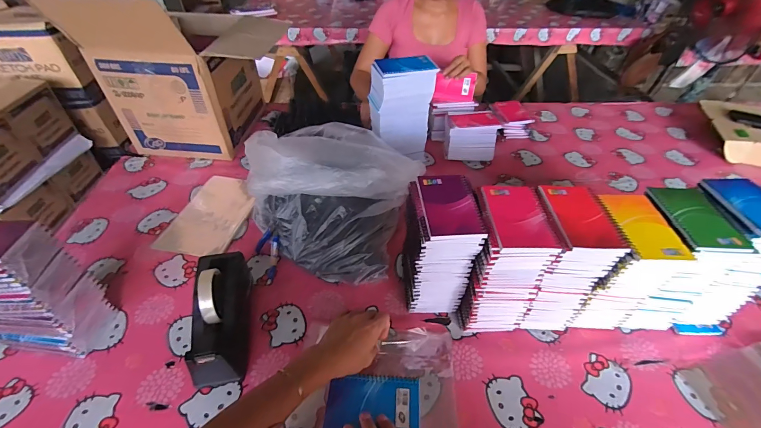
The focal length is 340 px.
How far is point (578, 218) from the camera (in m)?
0.50
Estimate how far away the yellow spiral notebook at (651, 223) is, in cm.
50.7
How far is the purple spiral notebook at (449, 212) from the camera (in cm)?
51.7
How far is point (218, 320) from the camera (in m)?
0.54
